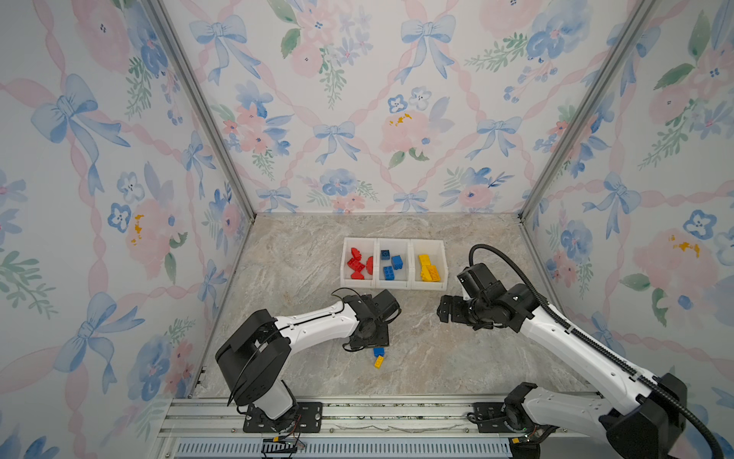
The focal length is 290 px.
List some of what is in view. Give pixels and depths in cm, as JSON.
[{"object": "long red lego brick", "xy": [355, 262], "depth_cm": 105.1}, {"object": "yellow curved lego brick", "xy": [435, 277], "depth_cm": 101.1}, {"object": "yellow lego brick", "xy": [425, 261], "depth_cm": 106.0}, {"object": "blue lego brick", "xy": [397, 261], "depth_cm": 105.2}, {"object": "yellow long lego brick", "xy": [426, 277], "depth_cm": 100.4}, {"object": "small red lego brick", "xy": [358, 275], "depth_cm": 103.2}]
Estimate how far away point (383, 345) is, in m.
0.774
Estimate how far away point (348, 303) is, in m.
0.614
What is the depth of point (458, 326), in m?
0.922
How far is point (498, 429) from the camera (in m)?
0.736
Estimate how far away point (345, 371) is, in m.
0.833
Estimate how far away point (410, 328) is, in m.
0.915
